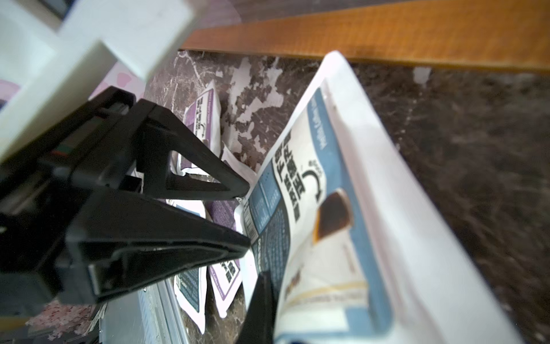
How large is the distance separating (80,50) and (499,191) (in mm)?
164

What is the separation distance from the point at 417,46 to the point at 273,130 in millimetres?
101

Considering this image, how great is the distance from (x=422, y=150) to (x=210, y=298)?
217 mm

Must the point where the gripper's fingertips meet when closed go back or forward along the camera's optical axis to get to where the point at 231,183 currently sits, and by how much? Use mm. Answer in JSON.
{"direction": "forward", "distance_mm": 47}

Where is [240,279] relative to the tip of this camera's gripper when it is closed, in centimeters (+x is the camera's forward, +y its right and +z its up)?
(6.9, -2.8, -3.4)

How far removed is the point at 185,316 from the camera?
0.773ft

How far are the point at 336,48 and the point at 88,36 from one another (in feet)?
0.346

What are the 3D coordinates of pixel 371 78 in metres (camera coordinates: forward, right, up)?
(0.108, 0.055, 0.049)

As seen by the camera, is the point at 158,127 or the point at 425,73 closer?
the point at 425,73

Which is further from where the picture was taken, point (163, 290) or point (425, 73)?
point (163, 290)

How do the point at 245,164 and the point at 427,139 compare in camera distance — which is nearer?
the point at 427,139

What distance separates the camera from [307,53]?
112 millimetres

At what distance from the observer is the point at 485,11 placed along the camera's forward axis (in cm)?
6.2

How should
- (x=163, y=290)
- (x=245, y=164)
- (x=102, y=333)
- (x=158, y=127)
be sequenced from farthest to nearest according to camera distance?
(x=102, y=333), (x=163, y=290), (x=245, y=164), (x=158, y=127)

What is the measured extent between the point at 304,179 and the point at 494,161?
0.072 meters

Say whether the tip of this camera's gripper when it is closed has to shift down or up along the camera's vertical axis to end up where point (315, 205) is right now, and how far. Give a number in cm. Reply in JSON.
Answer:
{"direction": "up", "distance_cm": 3.8}

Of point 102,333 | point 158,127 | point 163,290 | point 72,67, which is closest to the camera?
point 72,67

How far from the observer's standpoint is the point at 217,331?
0.607 ft

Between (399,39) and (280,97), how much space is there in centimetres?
9.0

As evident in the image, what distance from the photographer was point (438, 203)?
3.25 inches

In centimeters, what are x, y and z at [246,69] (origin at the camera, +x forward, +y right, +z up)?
(19.4, -2.7, 9.7)

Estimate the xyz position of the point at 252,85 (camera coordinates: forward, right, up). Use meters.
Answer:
(0.184, -0.020, 0.078)

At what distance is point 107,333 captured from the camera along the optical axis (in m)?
0.536

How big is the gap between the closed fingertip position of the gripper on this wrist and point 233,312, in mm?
106

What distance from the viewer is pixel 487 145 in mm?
74

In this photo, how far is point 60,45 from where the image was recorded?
71mm

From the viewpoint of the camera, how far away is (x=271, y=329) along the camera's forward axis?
64 mm
